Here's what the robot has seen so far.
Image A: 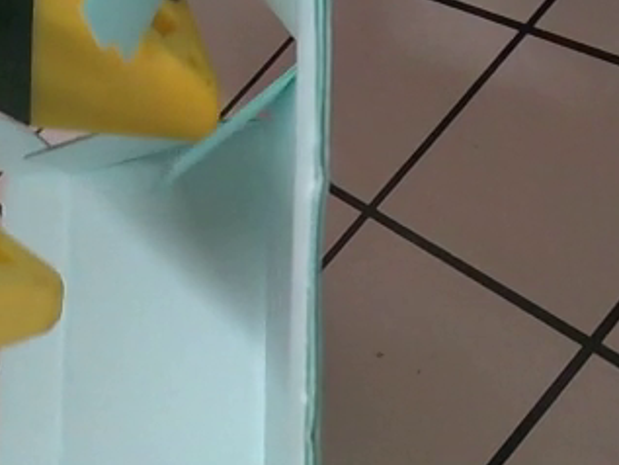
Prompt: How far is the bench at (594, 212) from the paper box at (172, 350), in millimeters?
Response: 155 millimetres

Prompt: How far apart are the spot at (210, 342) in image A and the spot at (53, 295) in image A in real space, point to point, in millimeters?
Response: 62 millimetres

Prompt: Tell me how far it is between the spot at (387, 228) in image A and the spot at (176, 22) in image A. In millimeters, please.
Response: 124 millimetres

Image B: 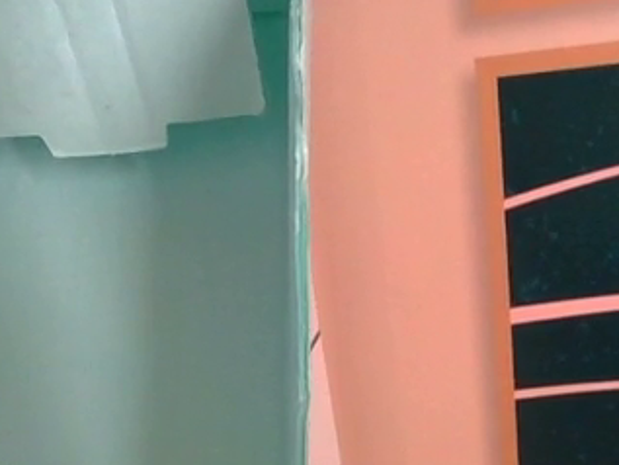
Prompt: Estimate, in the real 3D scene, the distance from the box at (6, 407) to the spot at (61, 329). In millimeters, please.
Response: 15 millimetres

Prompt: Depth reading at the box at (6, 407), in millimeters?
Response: 120 millimetres

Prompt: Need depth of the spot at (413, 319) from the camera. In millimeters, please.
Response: 491 millimetres

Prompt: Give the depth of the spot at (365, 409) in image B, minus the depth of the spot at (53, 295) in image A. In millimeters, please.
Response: 373 millimetres

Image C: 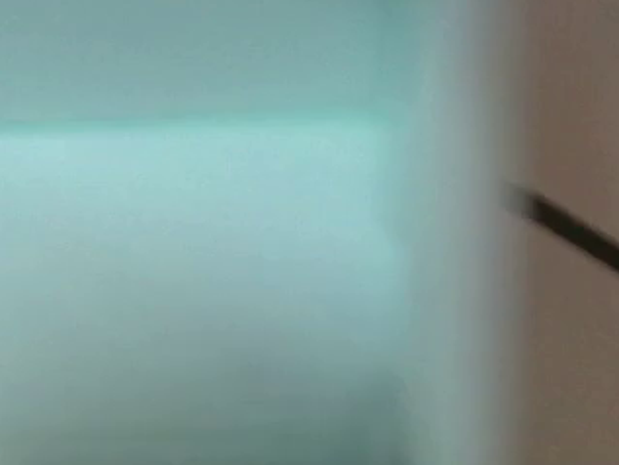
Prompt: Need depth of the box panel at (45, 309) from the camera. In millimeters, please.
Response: 116 millimetres

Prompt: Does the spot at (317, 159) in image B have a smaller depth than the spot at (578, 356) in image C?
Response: No

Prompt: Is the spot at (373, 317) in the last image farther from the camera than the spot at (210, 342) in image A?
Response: No

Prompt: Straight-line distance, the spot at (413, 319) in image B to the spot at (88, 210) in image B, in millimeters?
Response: 383 millimetres

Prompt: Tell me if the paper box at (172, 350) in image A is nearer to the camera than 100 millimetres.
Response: No

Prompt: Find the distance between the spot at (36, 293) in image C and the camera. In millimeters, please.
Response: 117 millimetres

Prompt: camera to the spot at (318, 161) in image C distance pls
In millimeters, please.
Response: 120 millimetres

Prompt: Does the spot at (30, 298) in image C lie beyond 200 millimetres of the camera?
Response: No

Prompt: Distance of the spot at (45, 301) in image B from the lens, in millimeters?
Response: 123 millimetres

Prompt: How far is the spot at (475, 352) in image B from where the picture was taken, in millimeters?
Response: 489 millimetres

